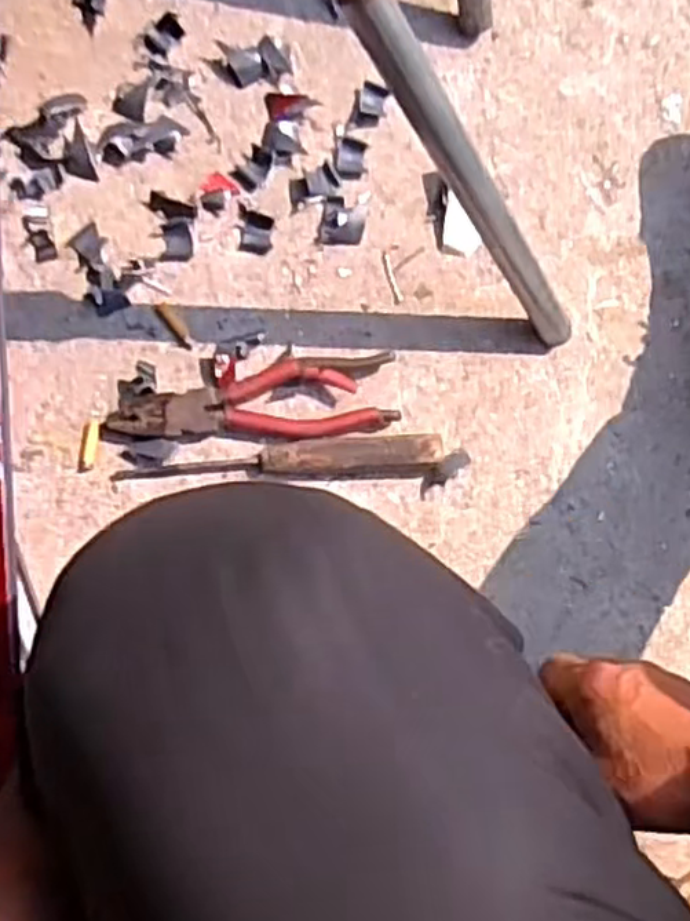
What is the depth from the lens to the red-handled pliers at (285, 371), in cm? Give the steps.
Edges: (105, 417), (400, 414)
Real size across the line of sight: about 21.0 cm
Size in pixels = sqrt((400 - 105)^2 + (417 - 414)^2) = 295 px
Focal length: about 920 px
Distance = focal length * real size / size in pixels = 920 * 21.0 / 295 = 65.5 cm
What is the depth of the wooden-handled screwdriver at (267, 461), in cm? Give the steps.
Edges: (110, 476), (449, 461)
Real size across the line of sight: about 24.1 cm
Size in pixels = sqrt((449 - 110)^2 + (476 - 461)^2) = 339 px
Distance = focal length * real size / size in pixels = 920 * 24.1 / 339 = 65.4 cm
